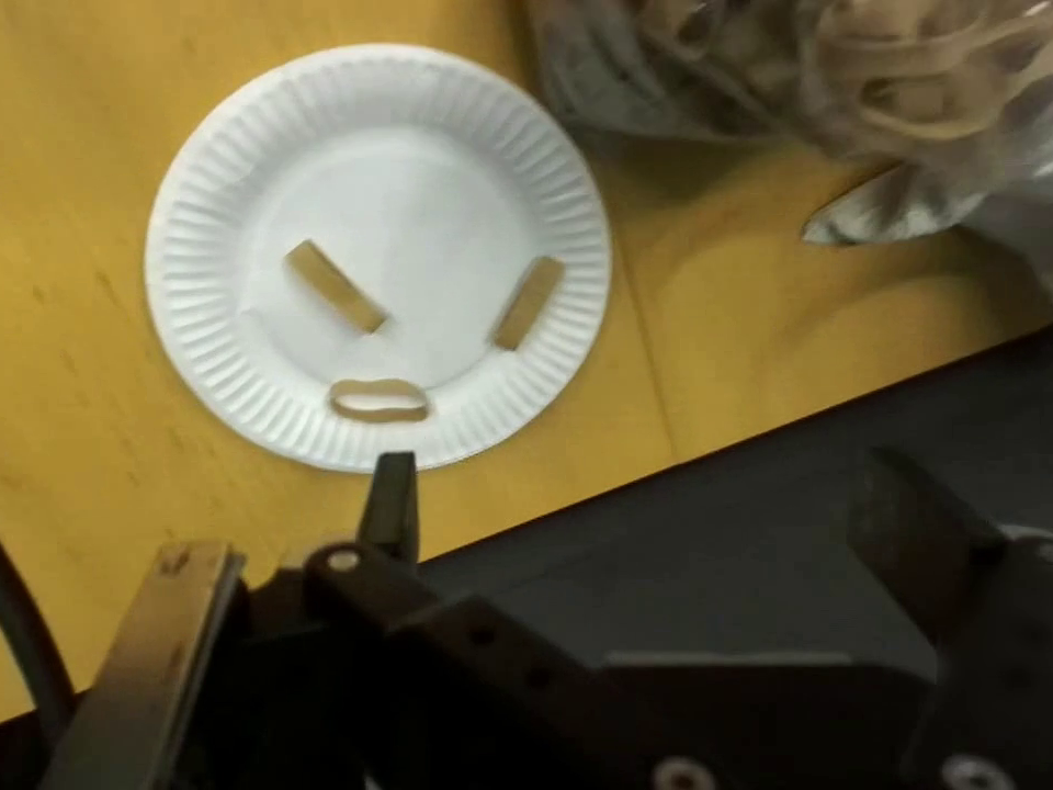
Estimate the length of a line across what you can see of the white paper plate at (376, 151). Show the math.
Real span ≈ 22.4 cm
Edge pixels: (145, 274), (609, 241)
Span in the image = √((609 − 145)² + (274 − 241)²) = 465 px
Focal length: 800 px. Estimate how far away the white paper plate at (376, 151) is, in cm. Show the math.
Depth = focal length × real span / span in the image = 800 × 22.4 / 465 = 38.5 cm
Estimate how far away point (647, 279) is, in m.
0.433
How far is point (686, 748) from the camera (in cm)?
7.0
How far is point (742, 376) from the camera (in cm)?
47.8
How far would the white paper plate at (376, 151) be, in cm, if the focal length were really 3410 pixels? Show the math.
Depth = focal length × real span / span in the image = 3410 × 22.4 / 465 = 164.3 cm
